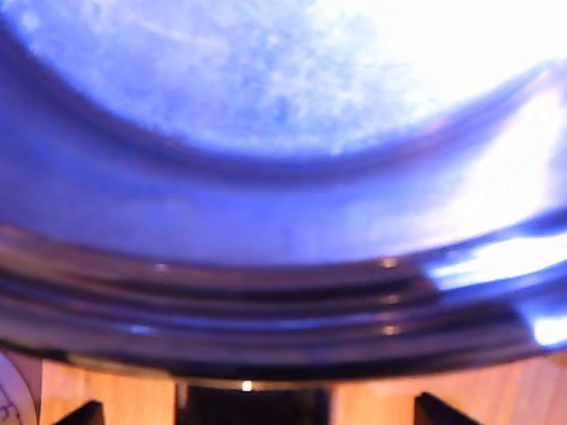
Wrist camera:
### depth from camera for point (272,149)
~20.0 cm.

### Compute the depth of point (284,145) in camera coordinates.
~20.0 cm.

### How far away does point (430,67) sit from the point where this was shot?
~19.6 cm.

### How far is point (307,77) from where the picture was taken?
~19.8 cm.

